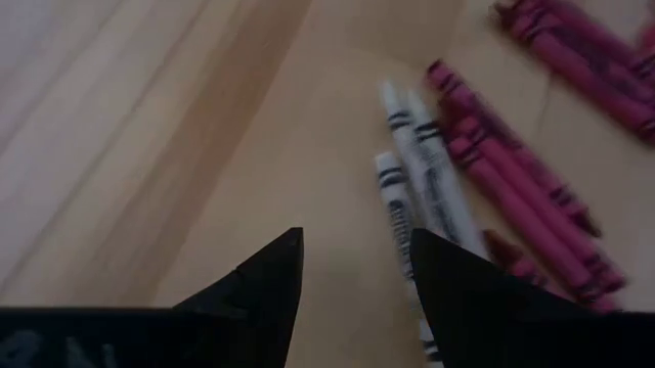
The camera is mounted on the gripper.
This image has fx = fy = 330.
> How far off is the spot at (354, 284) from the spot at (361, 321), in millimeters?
13 millimeters
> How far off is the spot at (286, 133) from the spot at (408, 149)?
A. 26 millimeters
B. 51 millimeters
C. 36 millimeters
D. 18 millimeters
B
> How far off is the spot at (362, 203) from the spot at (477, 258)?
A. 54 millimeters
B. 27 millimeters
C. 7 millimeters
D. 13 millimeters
A
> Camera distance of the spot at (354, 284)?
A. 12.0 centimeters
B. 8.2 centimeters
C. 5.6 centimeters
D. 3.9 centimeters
A
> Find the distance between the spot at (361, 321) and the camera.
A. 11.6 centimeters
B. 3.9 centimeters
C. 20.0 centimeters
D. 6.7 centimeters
A
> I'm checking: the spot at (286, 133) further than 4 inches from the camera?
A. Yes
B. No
A
